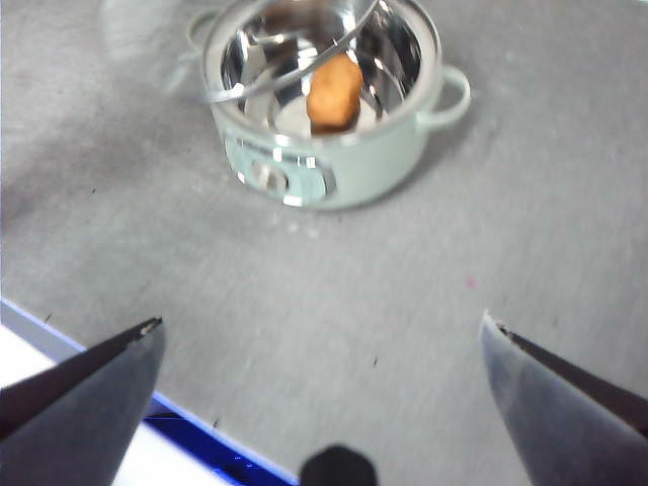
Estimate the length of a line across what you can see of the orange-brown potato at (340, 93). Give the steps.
Physical size ≈ 5.0 cm
Endpoints: (311, 89), (358, 97)
Size in the image = √((358 - 311)² + (97 - 89)²) = 48 px
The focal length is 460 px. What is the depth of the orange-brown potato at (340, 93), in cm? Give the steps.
Distance = focal length × physical size / size in the image = 460 × 5.0 / 48 = 47.9 cm
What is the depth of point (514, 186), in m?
0.534
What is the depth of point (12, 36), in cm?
67.4
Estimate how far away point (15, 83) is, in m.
0.632
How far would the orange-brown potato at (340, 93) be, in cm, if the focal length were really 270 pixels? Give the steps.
Distance = focal length × physical size / size in the image = 270 × 5.0 / 48 = 28.1 cm
